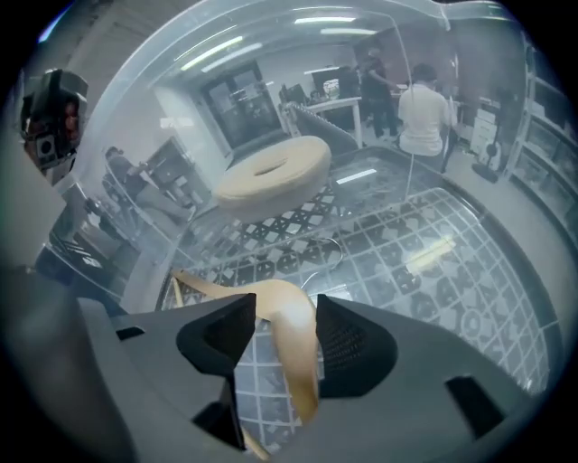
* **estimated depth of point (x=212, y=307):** 0.050 m
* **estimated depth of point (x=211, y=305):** 0.051 m
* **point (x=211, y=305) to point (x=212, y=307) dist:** 0.002 m
